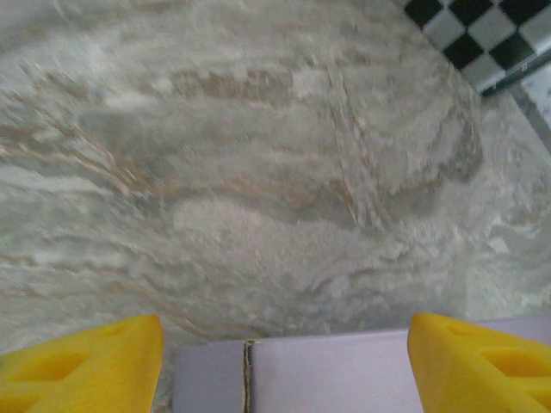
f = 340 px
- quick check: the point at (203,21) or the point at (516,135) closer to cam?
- the point at (203,21)
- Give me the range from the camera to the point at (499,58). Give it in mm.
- 434 millimetres
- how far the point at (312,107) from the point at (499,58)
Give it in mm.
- 286 millimetres
